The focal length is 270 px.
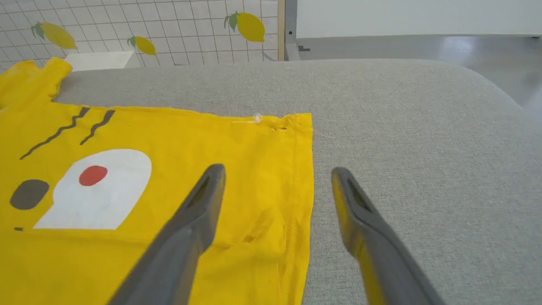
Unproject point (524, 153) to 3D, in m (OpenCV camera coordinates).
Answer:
(0.256, 0.001, 0.270)

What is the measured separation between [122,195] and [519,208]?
331 millimetres

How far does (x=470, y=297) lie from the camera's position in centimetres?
18.0

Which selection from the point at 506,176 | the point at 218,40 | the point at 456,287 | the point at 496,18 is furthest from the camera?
the point at 496,18

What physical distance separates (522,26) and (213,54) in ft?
3.78

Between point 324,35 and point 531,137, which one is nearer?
point 531,137

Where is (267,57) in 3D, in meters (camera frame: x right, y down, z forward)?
(-0.010, -0.301, 0.865)

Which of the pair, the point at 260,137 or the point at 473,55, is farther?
the point at 473,55

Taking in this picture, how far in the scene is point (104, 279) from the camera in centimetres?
17.7

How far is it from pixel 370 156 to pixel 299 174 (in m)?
0.07

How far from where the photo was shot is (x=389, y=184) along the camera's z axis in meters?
0.23

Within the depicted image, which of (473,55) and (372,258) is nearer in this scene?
(372,258)

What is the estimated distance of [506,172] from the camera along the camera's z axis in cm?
25.2

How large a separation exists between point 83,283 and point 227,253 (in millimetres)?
95

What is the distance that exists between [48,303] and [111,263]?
4.1 cm

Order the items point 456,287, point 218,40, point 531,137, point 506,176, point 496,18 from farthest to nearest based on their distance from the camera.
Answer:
1. point 496,18
2. point 218,40
3. point 531,137
4. point 506,176
5. point 456,287

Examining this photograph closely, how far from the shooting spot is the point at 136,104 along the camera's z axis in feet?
1.01

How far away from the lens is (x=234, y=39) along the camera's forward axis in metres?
0.82

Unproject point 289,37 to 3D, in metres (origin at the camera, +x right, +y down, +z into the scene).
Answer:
(0.070, -0.426, 0.999)

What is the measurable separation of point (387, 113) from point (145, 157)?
0.25 m

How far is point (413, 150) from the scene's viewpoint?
263mm

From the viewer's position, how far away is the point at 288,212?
0.684ft

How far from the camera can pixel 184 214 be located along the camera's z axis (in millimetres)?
84
